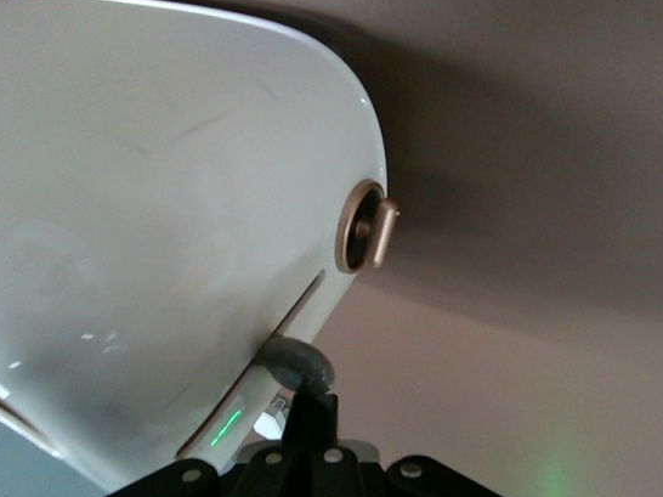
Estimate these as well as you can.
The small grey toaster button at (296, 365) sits 0.143 metres from the camera.
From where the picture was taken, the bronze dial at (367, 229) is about 0.188 metres away.
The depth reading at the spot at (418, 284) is 0.266 metres.
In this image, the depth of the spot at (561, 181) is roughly 0.182 metres.
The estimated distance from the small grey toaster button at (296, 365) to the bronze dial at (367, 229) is 0.067 metres.
